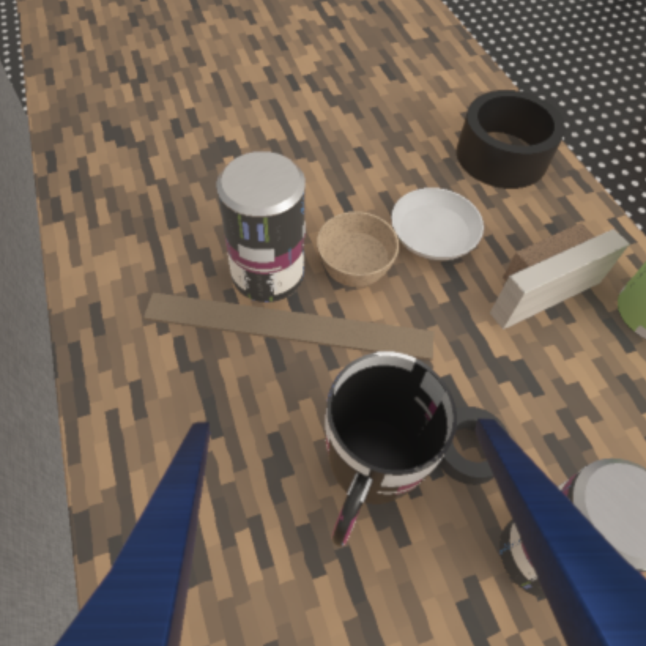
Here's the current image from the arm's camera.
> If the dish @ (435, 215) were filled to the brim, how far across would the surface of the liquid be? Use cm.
Approximately 8.2 cm
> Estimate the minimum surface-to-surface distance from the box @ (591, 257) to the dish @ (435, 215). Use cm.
Approximately 5.5 cm
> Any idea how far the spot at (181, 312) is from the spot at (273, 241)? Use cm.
Approximately 11.8 cm
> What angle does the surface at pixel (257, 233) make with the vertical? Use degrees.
Approximately 0 degrees
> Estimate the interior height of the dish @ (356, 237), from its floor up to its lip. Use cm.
Approximately 2.1 cm
